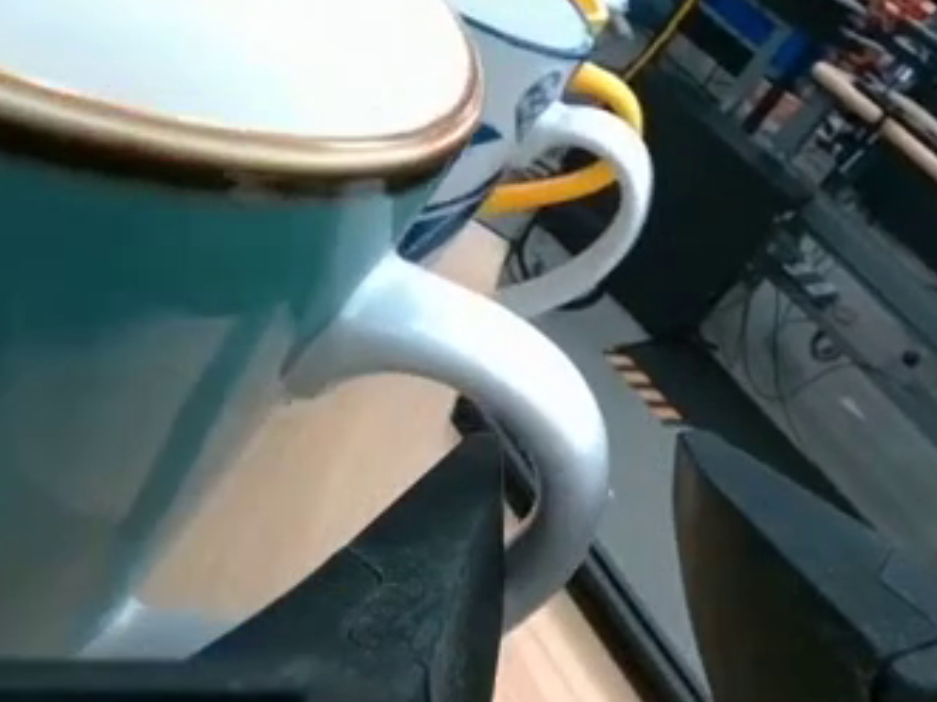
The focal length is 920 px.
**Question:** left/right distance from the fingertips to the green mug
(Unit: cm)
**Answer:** left 4.0

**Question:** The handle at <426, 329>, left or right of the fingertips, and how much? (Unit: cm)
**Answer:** left 1.9

